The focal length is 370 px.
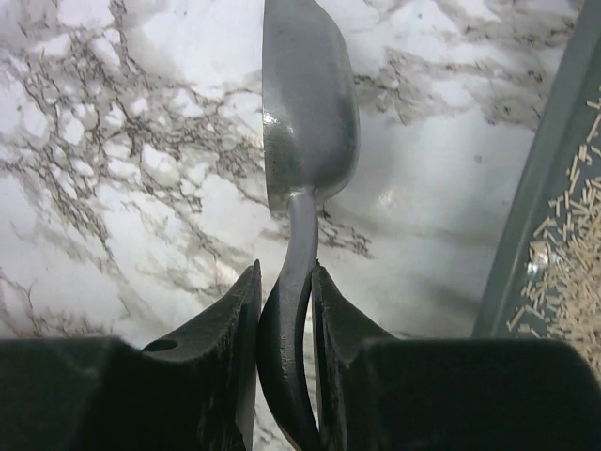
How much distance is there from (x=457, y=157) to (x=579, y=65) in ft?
0.247

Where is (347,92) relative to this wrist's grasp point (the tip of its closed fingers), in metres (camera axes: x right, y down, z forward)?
(0.024, -0.074, 0.000)

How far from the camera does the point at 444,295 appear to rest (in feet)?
0.698

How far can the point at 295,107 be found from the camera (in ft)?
0.454

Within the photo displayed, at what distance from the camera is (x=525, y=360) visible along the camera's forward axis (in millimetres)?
33

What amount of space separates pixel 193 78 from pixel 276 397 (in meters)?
0.227

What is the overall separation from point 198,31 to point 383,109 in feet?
0.473

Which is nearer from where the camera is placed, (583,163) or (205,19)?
(583,163)

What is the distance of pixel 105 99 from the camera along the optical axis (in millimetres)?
286

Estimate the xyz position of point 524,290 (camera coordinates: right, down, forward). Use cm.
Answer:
(11.8, 3.4, 19.5)

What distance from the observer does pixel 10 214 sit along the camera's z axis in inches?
12.73

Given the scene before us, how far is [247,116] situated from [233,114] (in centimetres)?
1.1

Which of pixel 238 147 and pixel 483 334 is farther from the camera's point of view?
pixel 238 147

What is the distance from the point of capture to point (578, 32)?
139 millimetres

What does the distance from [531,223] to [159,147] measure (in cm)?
24.1

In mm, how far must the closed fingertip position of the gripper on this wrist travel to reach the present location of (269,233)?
99

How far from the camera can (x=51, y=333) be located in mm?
313

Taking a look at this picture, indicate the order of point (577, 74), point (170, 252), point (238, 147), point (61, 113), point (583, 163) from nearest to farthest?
point (577, 74)
point (583, 163)
point (238, 147)
point (170, 252)
point (61, 113)

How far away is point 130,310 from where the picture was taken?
0.934ft

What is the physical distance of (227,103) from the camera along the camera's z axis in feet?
0.828

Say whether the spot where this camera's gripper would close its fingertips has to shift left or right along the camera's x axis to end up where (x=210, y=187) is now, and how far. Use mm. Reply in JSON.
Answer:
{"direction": "left", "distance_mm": 59}

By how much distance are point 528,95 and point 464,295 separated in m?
0.114

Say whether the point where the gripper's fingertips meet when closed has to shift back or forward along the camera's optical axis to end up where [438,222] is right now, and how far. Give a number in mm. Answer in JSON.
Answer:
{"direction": "forward", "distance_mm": 64}

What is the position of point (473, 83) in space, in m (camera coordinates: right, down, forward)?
(0.095, -0.081, 0.204)

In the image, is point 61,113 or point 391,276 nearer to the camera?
point 391,276

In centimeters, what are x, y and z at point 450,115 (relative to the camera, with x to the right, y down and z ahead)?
(8.4, -6.4, 20.9)

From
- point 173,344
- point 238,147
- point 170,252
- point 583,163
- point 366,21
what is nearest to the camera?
point 173,344
